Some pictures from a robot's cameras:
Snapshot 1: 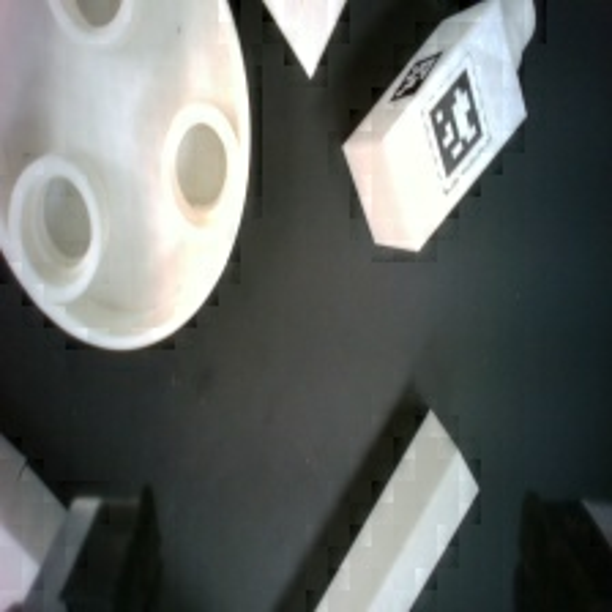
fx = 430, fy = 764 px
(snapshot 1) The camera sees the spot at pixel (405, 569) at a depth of 233 millimeters.
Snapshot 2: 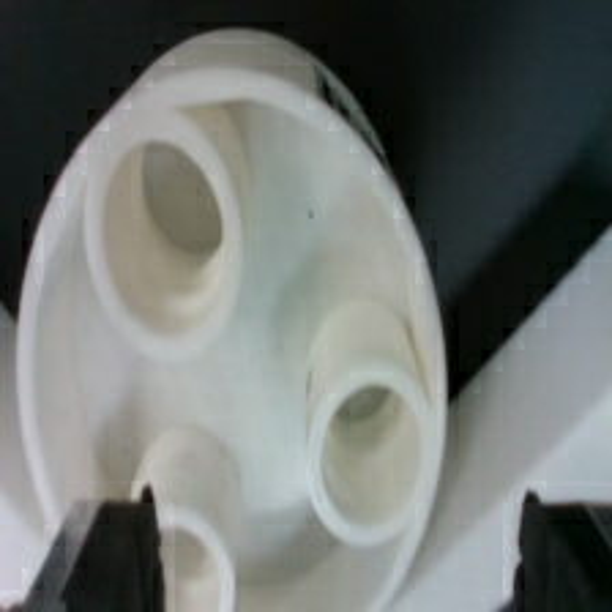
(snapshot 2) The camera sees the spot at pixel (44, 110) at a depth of 110 millimeters.
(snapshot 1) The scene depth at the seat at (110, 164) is 186 millimeters.
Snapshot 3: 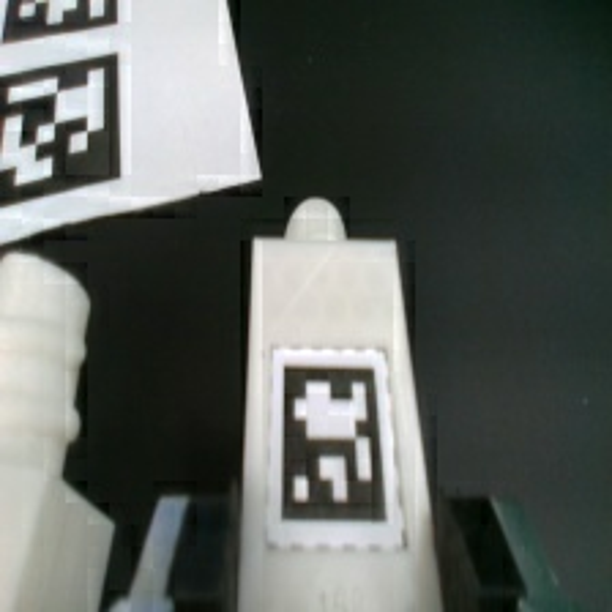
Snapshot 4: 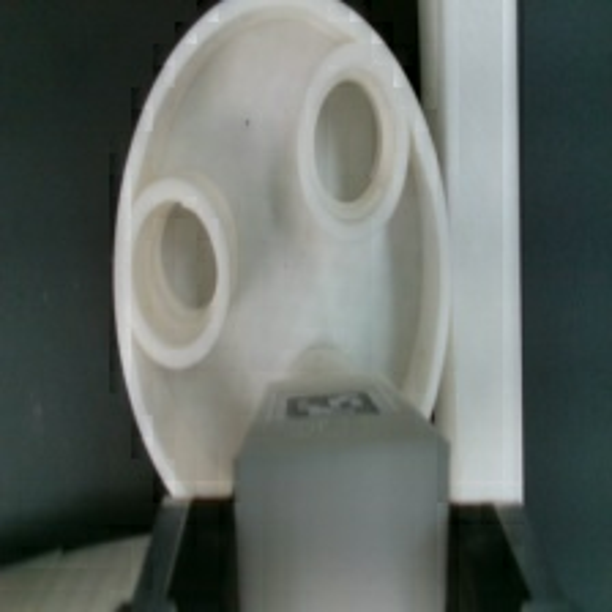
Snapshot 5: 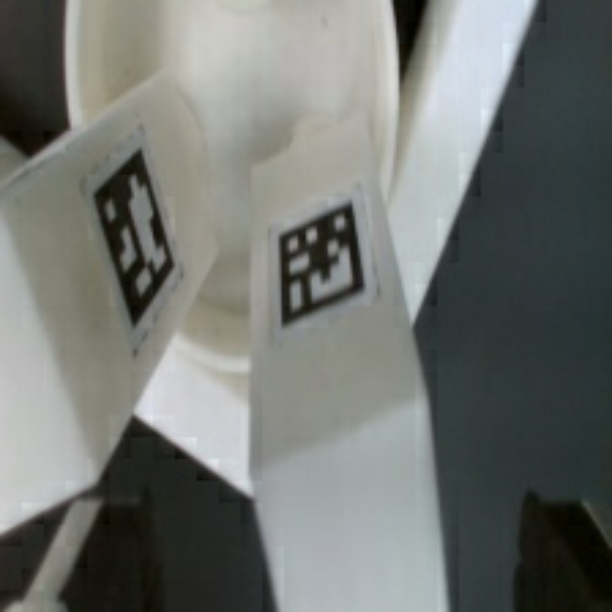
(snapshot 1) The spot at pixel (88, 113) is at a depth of 181 millimeters.
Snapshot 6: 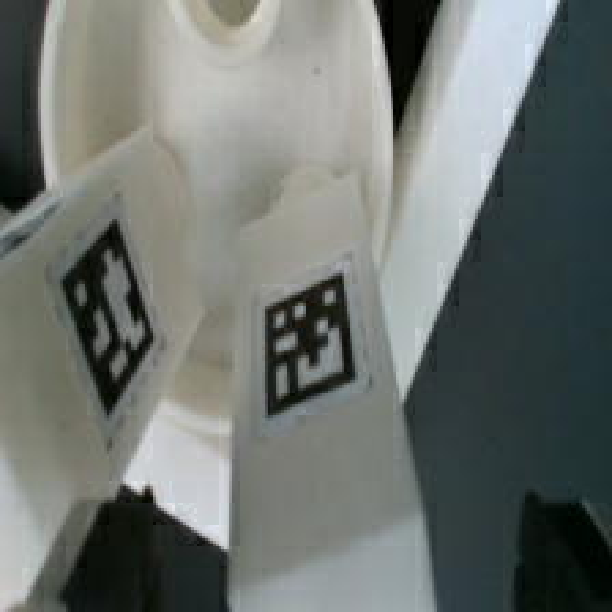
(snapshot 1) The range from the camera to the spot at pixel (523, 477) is 282 millimeters.
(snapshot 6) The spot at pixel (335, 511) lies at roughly 80 millimeters from the camera.
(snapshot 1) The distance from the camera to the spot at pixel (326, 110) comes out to 215 millimeters.
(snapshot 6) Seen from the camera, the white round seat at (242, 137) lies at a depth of 148 millimeters.
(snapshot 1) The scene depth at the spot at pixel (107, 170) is 186 millimeters.
